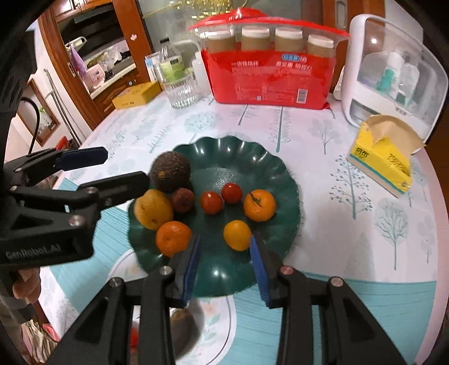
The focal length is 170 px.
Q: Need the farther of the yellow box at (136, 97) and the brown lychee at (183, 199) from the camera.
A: the yellow box
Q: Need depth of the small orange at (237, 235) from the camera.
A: 0.184 meters
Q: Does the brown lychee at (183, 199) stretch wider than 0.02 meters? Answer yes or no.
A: yes
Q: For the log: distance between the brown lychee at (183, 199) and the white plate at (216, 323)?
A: 0.162 meters
